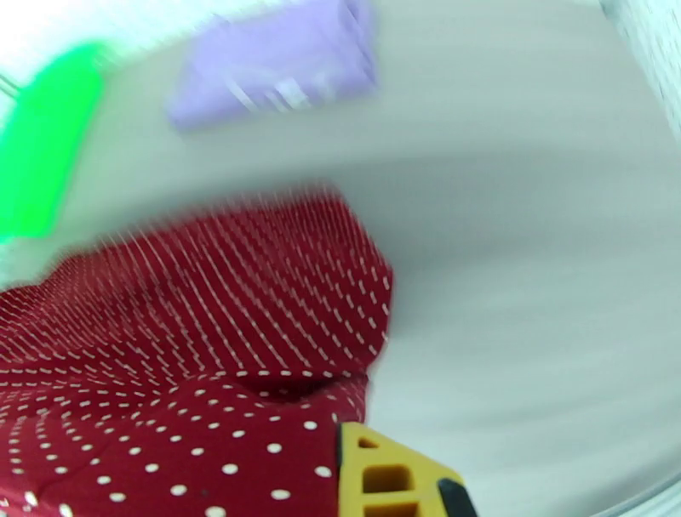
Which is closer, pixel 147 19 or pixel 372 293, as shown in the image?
pixel 372 293

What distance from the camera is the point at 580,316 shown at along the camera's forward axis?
260mm

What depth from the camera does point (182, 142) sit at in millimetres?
384

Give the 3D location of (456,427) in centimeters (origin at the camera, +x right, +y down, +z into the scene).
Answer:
(9.9, 13.7, 26.4)

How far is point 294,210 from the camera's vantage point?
0.328 metres

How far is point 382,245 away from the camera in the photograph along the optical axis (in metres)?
0.310

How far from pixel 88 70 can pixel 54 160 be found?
186mm

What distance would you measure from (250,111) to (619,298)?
0.435 meters

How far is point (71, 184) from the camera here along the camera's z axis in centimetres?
42.5

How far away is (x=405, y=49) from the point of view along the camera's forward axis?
35.5 cm

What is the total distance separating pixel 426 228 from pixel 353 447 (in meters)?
0.252

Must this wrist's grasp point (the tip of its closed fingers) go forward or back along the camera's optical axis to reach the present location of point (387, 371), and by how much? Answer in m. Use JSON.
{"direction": "forward", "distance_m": 0.196}

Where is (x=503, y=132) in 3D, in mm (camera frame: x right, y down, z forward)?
(164, -130, 310)

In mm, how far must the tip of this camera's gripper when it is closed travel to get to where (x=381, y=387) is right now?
204

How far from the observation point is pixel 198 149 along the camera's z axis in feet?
1.232

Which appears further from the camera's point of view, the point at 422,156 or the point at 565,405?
the point at 422,156

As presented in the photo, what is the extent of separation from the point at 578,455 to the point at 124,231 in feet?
1.785

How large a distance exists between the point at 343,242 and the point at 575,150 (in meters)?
0.259

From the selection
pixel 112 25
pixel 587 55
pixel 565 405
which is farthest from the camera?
pixel 112 25

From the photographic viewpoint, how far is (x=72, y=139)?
433mm

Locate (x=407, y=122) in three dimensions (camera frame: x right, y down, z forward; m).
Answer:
(0.068, -0.139, 0.332)

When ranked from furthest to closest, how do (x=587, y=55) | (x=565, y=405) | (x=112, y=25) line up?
(x=112, y=25) → (x=587, y=55) → (x=565, y=405)

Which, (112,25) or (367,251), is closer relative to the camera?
(367,251)

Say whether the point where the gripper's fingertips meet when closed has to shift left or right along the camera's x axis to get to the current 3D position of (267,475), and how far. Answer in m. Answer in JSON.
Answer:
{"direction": "left", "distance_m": 0.017}

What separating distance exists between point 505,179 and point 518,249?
6.7 centimetres

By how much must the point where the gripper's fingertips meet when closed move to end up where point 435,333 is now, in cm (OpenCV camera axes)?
(7.8, 0.9, 19.5)

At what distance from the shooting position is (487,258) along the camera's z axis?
0.289 metres
